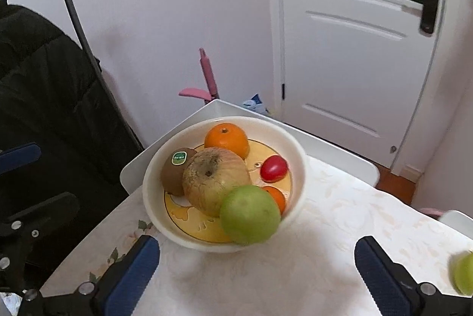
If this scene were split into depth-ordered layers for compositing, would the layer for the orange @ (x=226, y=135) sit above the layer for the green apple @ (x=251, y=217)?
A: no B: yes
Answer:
A
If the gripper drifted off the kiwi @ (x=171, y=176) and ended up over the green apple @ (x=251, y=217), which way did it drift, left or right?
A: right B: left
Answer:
A
